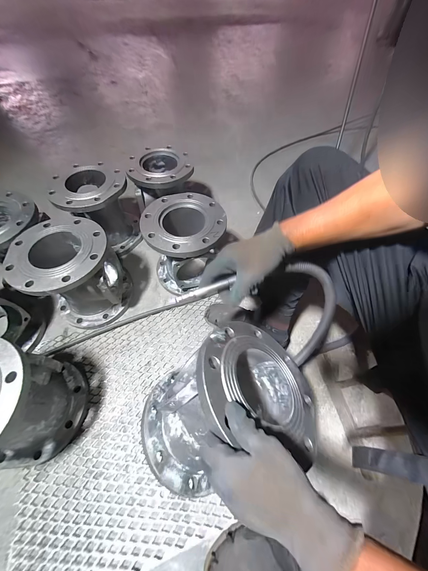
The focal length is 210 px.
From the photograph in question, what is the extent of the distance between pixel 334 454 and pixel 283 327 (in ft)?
1.08

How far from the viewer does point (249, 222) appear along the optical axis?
0.99 metres

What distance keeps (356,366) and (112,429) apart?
0.71 m

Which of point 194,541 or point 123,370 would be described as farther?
point 123,370

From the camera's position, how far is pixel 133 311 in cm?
72.3

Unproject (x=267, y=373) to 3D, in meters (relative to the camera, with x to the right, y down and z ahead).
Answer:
(0.108, 0.179, 0.435)

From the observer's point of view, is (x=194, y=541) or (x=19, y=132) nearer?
(x=194, y=541)

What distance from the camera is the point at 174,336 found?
685mm

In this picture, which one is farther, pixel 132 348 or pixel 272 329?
pixel 132 348

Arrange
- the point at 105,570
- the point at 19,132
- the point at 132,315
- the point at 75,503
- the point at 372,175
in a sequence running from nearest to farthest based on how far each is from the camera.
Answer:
1. the point at 372,175
2. the point at 105,570
3. the point at 75,503
4. the point at 132,315
5. the point at 19,132

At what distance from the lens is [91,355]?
0.65 m

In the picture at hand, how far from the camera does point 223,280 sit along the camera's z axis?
37.4 cm

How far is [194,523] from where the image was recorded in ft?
1.53

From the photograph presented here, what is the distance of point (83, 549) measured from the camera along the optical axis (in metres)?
0.45

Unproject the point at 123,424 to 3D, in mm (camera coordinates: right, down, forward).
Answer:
(-236, 365, 563)

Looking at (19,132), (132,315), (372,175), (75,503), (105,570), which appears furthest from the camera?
(19,132)

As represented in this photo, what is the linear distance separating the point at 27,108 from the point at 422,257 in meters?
2.43

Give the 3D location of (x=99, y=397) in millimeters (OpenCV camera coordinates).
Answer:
(-316, 309, 595)

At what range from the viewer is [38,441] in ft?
1.65

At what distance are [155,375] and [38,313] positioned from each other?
0.43 meters

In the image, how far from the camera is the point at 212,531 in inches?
18.20

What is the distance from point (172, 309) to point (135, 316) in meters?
0.12

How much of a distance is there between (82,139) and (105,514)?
6.069 feet
